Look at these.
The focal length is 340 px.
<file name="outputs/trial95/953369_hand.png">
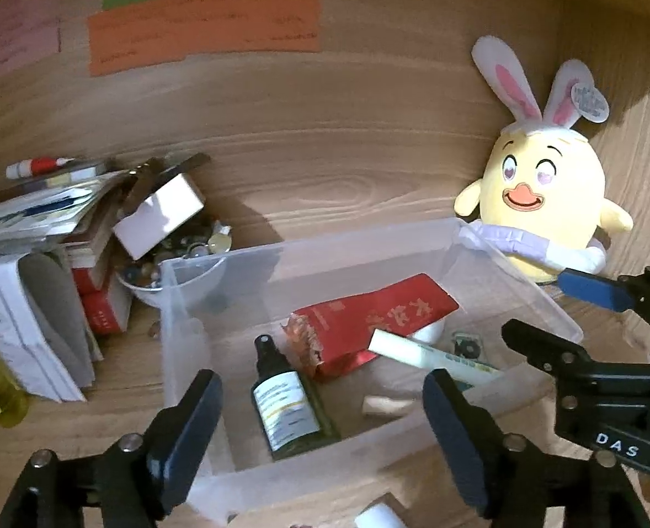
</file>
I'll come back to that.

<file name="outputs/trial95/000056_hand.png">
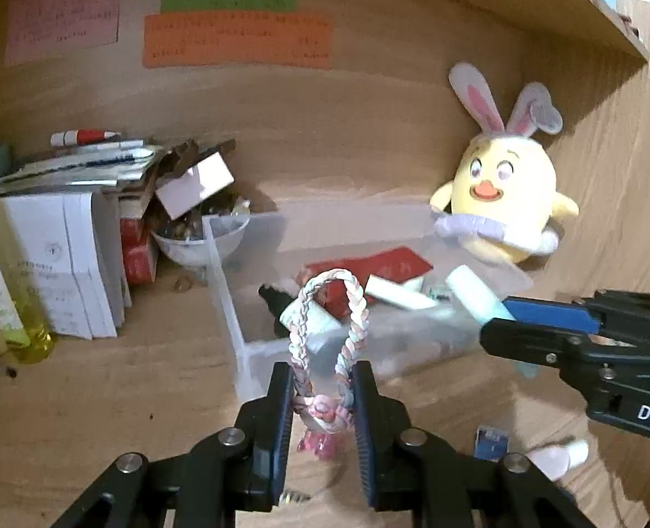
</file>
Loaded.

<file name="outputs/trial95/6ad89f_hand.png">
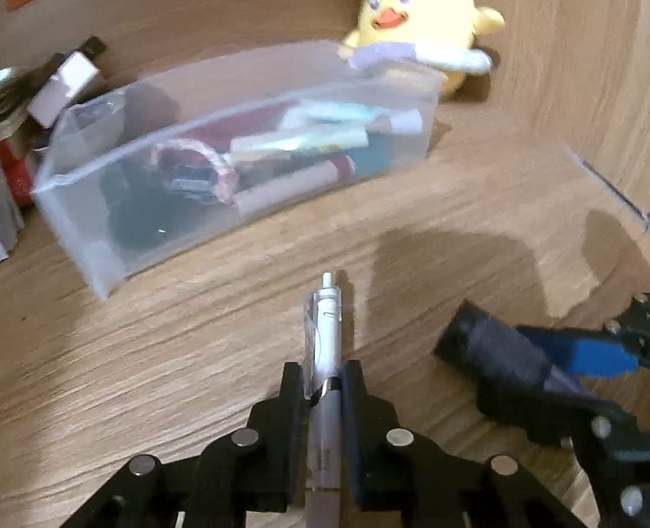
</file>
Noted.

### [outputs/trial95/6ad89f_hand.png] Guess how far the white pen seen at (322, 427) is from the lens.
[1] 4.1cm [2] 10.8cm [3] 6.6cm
[2]

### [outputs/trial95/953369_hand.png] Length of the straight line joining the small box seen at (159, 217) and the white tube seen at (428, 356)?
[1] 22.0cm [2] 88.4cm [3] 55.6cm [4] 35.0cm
[1]

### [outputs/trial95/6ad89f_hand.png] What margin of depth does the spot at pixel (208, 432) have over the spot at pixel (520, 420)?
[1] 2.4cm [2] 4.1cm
[1]

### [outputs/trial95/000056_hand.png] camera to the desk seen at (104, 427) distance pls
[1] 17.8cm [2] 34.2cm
[1]

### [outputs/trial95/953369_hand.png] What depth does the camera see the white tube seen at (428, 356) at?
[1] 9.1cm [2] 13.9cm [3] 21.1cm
[3]

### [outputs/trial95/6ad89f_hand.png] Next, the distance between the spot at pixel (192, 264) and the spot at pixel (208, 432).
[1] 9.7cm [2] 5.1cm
[1]

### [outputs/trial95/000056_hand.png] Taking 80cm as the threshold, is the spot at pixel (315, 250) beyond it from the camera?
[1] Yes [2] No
[2]

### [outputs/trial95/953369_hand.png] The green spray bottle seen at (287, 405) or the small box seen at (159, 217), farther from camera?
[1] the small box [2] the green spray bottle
[1]

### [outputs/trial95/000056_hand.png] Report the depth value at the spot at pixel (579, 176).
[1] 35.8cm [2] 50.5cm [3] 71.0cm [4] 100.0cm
[1]

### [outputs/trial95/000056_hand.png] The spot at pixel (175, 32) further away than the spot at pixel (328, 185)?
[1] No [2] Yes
[1]

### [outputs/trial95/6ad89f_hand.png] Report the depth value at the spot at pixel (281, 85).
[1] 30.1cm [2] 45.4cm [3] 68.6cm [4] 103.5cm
[1]

